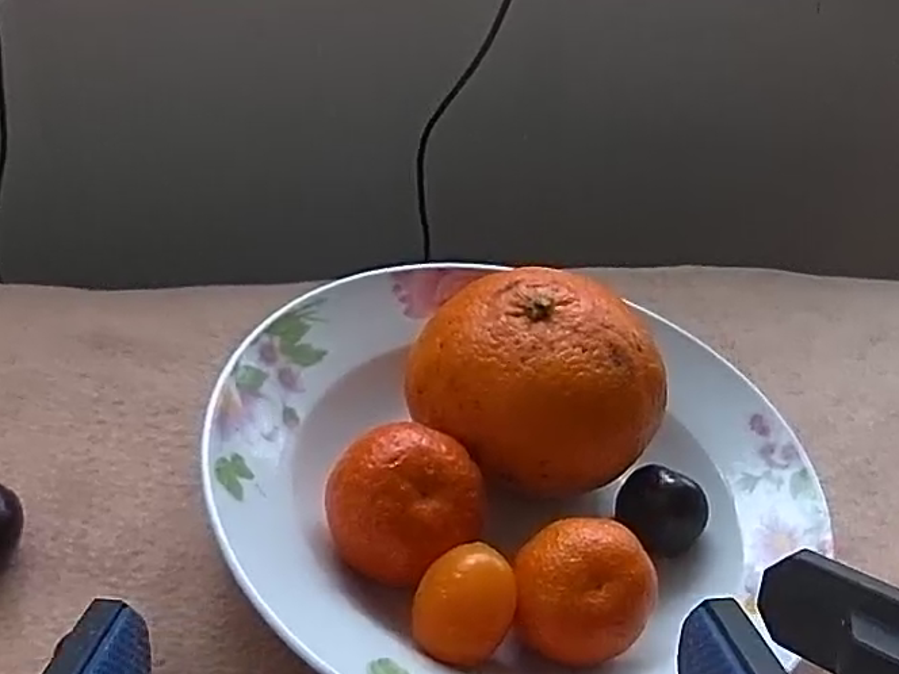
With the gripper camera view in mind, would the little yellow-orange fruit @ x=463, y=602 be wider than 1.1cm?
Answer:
Yep
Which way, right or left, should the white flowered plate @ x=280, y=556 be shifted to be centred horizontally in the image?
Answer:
Right
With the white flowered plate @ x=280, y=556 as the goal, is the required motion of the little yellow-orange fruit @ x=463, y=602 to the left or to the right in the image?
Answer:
Left
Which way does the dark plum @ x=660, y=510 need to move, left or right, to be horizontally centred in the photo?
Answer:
Left
